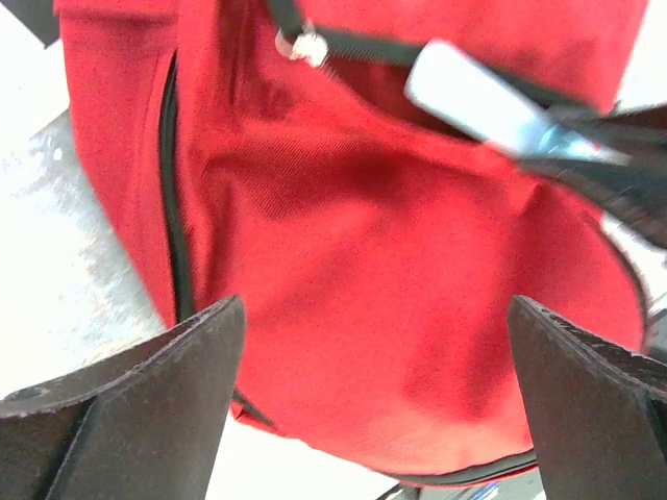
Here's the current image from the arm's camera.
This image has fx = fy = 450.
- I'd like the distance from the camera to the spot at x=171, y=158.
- 6.6 inches
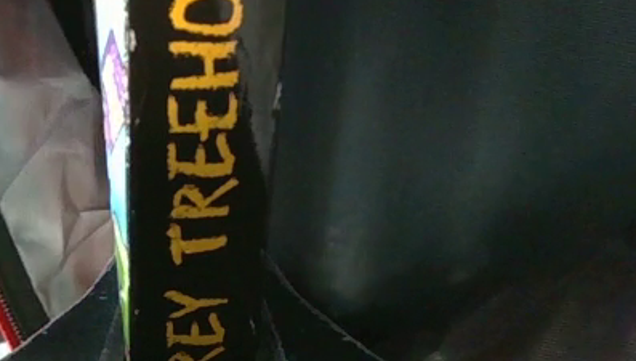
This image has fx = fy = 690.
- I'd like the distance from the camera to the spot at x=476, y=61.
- 6.4 inches
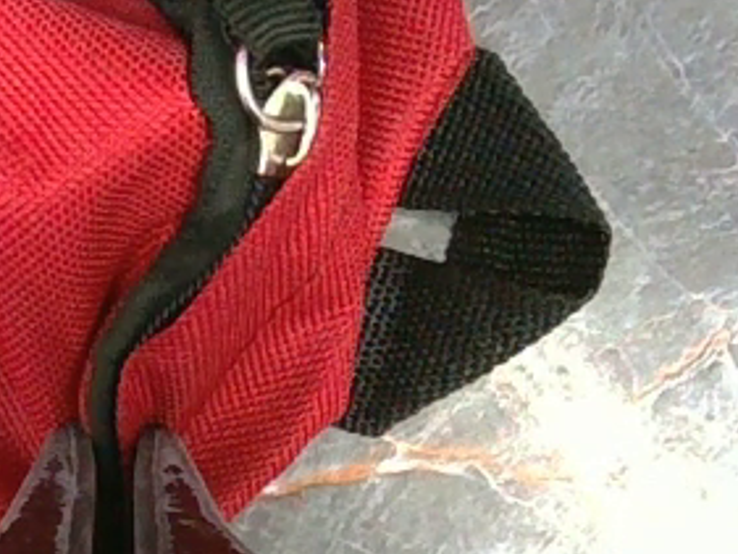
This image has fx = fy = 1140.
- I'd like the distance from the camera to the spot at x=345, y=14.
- 5.3 inches
